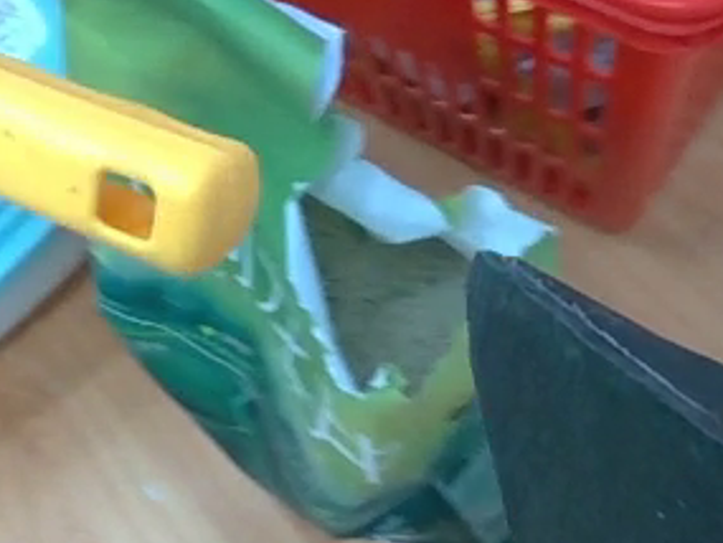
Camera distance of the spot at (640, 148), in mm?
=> 444 millimetres
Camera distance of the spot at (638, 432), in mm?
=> 103 millimetres
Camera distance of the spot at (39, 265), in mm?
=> 516 millimetres
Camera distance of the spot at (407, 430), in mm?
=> 323 millimetres
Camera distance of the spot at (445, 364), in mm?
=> 310 millimetres
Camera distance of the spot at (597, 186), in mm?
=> 501 millimetres
